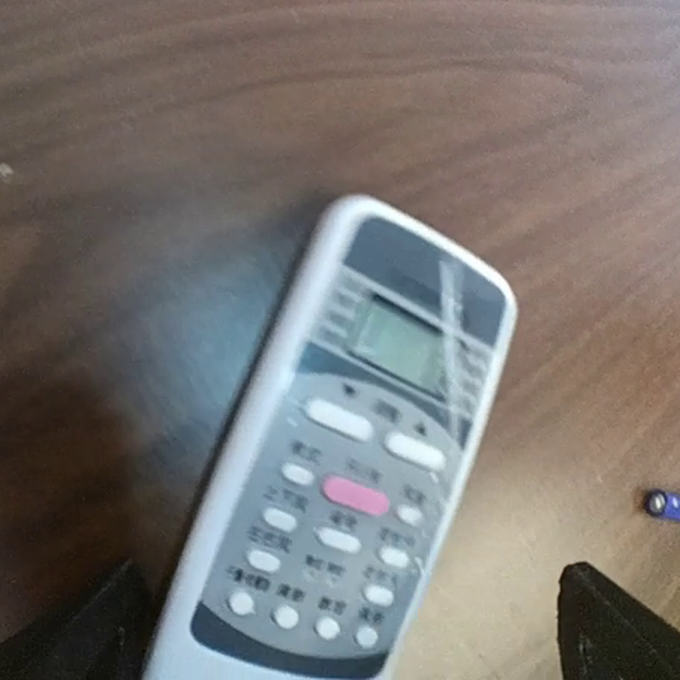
1. From the wrist camera's view, if the gripper slides left, is it moving toward or away from the purple-blue battery seen at (x=668, y=507)?
away from
2. Which has fewer pixel columns between it and the image's right edge: the purple-blue battery seen at (x=668, y=507) or the face-up remote control?
the purple-blue battery
3. Towing the face-up remote control and the purple-blue battery seen at (x=668, y=507) away from the lens together, is the purple-blue battery seen at (x=668, y=507) the trailing one?
no
